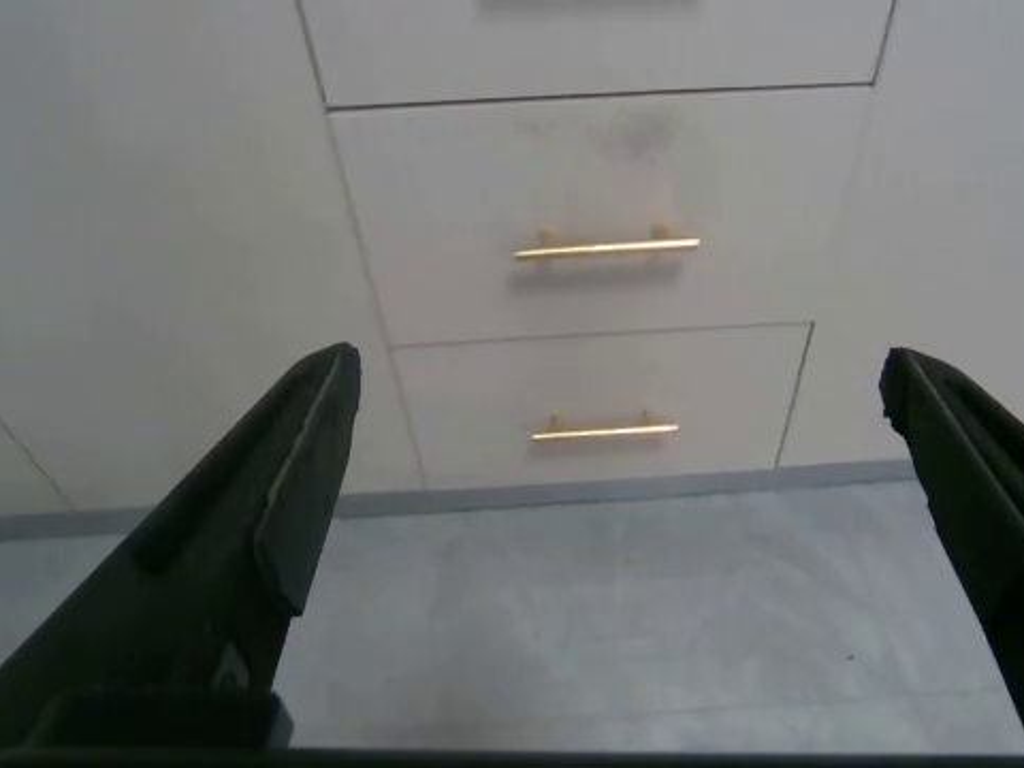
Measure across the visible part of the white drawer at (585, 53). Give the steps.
True span ≈ 40.9 cm
Edges: (316, 53), (877, 53)
Span in the image = 877 - 316 = 561 px
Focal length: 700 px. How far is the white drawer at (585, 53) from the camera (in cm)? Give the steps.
Depth = focal length · true span / span in the image = 700 · 40.9 / 561 = 51.0 cm
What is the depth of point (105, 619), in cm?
7.1
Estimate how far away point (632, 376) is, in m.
0.735
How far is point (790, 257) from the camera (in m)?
0.646
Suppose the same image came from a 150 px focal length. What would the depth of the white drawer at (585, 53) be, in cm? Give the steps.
Depth = focal length · true span / span in the image = 150 · 40.9 / 561 = 10.9 cm
